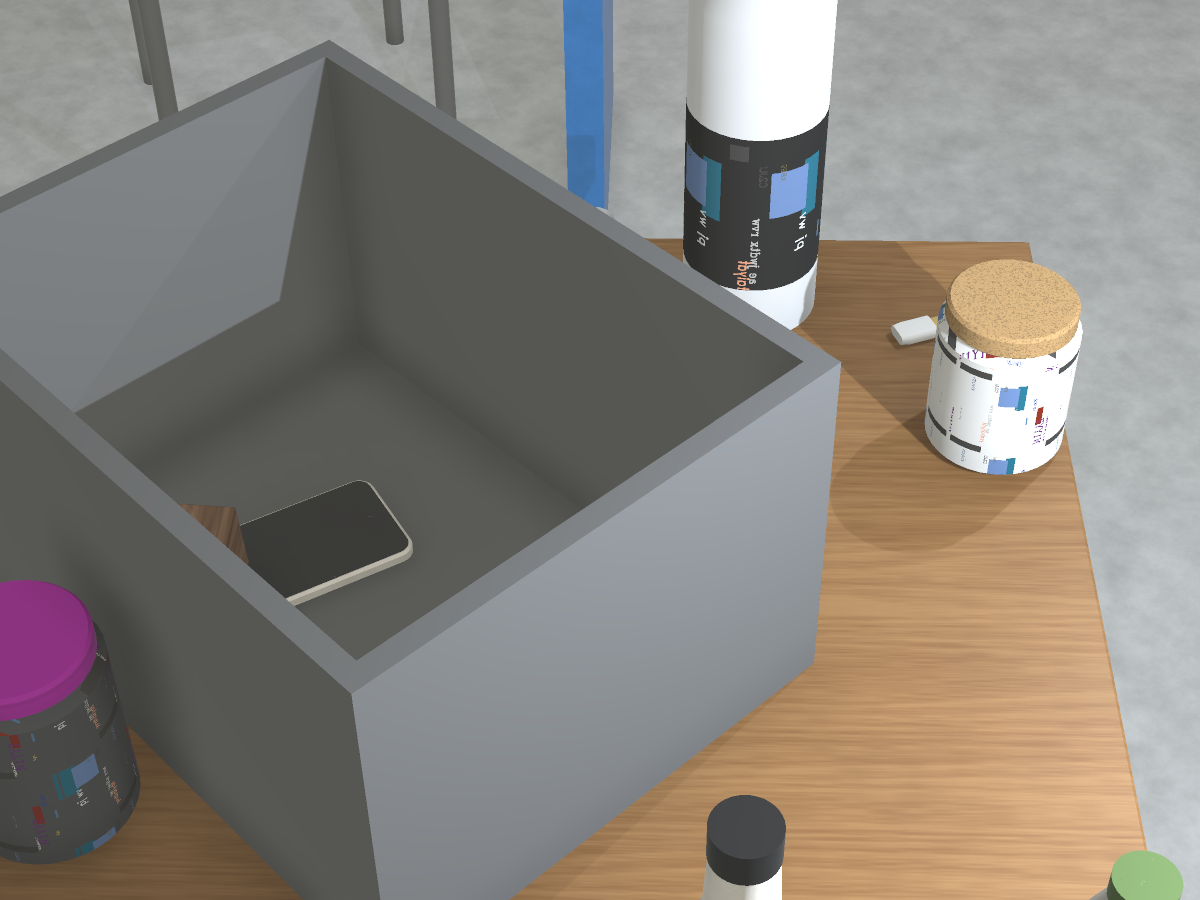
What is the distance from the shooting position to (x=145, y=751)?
1115 mm

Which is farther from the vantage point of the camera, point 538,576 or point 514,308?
point 514,308

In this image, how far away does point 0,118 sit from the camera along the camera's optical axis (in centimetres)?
313.3

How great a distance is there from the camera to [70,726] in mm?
1001

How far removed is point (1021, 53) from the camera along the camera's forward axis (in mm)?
3234

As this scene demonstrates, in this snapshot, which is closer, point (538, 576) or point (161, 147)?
point (538, 576)

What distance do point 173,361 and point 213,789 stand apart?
29.2 centimetres

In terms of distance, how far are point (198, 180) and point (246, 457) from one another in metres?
0.183

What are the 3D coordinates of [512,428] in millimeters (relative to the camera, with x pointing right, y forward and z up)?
(-53, 1256, 13)

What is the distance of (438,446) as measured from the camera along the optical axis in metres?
1.282

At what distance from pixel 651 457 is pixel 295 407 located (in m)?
0.272

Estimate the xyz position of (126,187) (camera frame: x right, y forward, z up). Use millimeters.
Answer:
(-261, 1151, 145)

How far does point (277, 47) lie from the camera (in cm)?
326.8

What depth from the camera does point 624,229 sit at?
1083mm

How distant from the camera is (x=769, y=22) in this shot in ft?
3.932

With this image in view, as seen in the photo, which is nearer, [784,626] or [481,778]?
[481,778]

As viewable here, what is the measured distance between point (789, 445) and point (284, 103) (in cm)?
38.8
